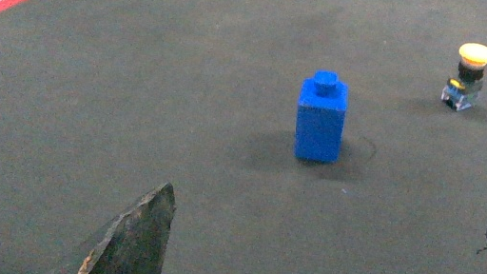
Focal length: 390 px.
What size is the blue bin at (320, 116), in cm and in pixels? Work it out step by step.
True size: about 9.4 cm
Edges: (314, 160), (327, 72)
Size in pixels = sqrt((327 - 314)^2 + (160 - 72)^2) = 89 px
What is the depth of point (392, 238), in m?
0.334
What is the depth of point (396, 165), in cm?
40.6
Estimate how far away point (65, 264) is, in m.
0.070
